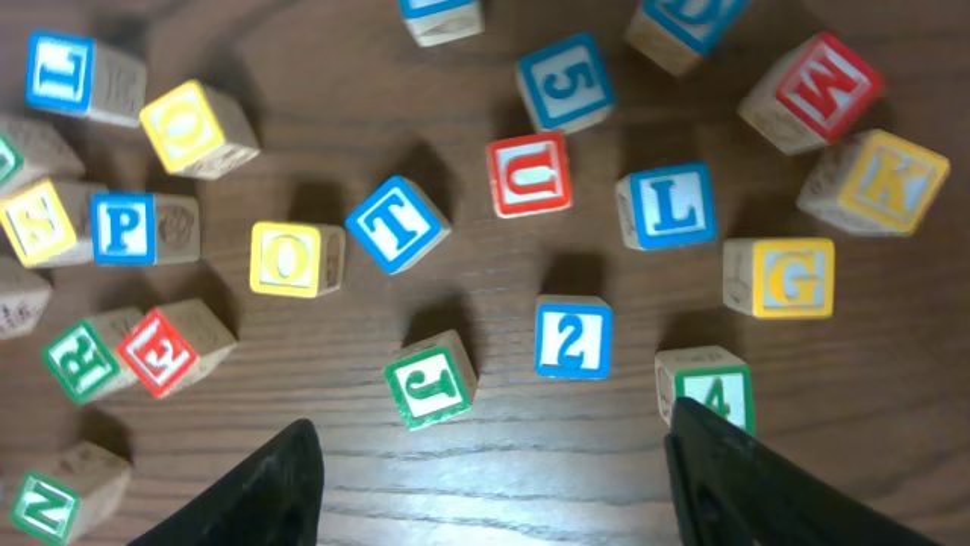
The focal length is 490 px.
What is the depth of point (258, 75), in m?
0.232
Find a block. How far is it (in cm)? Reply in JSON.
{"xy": [561, 76], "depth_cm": 19.1}
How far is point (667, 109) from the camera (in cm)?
21.8
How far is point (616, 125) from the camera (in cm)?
22.0
